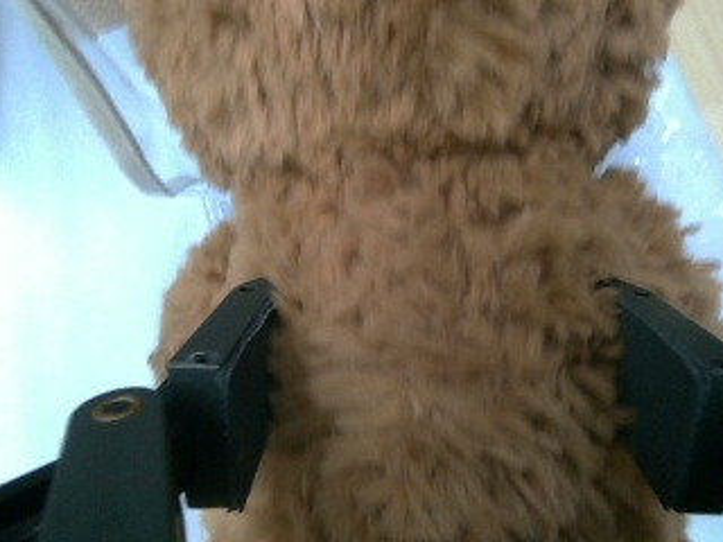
1. What's the depth to the point at (206, 86)?
about 0.098 m
2. depth of the point at (274, 120)
about 0.095 m
3. How much distance separates the camera from the point at (50, 233)?
about 0.300 m
4. Which has the lower depth value, the point at (105, 441) or the point at (120, 188)?
the point at (105, 441)
5. How far off is the point at (692, 80) from the point at (206, 86)?
about 0.308 m
6. How far off is the point at (77, 132) from whoever took this picture?
about 0.312 m
7. How far does the point at (692, 80) lie from the point of view of this shot?
about 0.285 m
